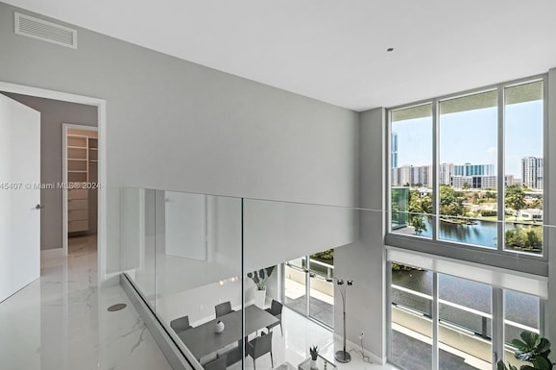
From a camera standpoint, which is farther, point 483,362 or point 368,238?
point 368,238

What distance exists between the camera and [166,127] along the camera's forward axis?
2879mm

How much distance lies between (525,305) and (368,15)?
3051mm

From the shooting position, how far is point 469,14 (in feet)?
7.05

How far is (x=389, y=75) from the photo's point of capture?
344 centimetres

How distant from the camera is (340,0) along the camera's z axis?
80.1 inches

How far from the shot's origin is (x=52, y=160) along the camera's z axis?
13.3 ft

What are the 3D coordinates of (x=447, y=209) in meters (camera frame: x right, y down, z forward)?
(2.85, 0.42, 4.25)

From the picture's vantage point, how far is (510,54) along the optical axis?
110 inches

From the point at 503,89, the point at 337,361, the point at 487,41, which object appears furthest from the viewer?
the point at 337,361

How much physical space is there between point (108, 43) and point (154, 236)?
1.92 metres

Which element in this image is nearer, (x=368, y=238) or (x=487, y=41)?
(x=487, y=41)

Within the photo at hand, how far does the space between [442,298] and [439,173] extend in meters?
2.06

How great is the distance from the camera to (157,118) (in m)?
2.82

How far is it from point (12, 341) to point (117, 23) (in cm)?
255

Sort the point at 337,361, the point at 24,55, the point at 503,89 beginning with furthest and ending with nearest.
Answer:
the point at 337,361, the point at 503,89, the point at 24,55

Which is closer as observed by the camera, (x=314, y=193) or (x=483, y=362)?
(x=483, y=362)

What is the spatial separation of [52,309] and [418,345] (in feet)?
15.8

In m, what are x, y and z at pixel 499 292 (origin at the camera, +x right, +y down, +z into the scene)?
(2.35, 1.14, 2.65)

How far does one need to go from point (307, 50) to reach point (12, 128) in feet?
9.97

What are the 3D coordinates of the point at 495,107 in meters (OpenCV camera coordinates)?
(3.26, -1.17, 3.77)

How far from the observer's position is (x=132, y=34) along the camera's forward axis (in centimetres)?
252

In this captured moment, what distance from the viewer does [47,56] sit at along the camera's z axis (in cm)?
227
